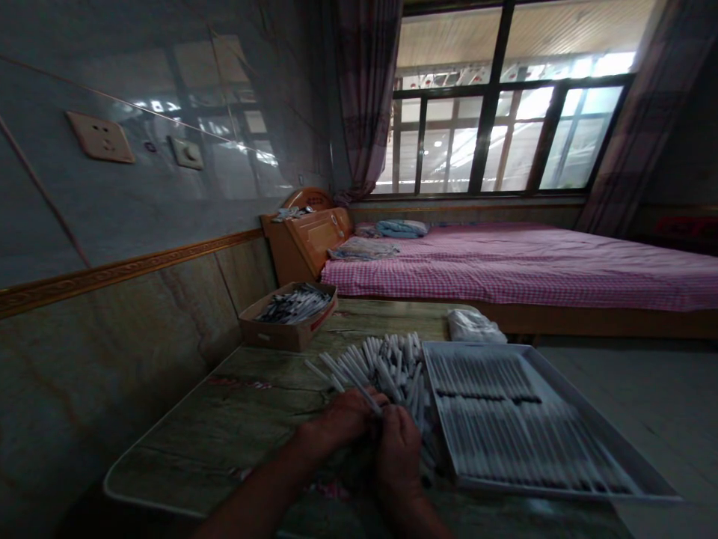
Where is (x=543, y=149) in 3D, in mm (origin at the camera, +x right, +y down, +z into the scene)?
(1861, -1616, 2357)

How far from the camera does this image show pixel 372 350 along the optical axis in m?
0.575

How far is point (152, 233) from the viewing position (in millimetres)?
539

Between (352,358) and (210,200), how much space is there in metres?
0.734

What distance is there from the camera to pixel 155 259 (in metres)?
0.554

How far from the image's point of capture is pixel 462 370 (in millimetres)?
514

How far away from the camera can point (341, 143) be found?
2.321 meters

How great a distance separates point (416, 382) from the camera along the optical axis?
1.515ft

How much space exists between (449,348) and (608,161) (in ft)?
10.072

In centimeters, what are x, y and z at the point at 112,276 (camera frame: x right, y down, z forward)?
(-49.5, 1.7, 46.7)

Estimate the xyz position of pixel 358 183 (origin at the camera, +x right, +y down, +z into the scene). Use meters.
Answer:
(-0.006, -1.169, 2.374)

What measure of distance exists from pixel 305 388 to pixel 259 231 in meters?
0.812

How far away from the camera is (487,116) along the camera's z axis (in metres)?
2.064

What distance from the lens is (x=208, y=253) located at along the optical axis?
2.354ft

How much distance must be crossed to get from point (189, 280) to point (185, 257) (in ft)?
0.286

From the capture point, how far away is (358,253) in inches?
52.01
